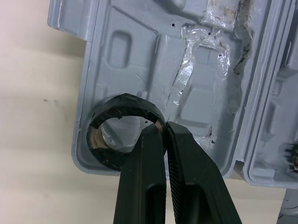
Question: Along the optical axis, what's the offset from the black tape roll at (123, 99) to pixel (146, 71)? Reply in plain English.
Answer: 2.3 centimetres behind.

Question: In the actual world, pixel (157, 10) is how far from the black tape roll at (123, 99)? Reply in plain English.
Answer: ~6.9 centimetres

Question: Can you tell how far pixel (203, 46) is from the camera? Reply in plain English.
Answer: Maybe 14.0 centimetres.

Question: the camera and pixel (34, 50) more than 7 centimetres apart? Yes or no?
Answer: yes

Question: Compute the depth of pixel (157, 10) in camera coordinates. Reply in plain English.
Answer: Depth: 12.6 centimetres.

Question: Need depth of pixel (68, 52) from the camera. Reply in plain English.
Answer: 13.3 centimetres or so.

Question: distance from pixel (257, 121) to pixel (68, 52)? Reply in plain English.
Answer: Roughly 15.7 centimetres.

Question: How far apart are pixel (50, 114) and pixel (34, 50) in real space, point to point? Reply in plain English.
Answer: Estimated: 4.8 centimetres.

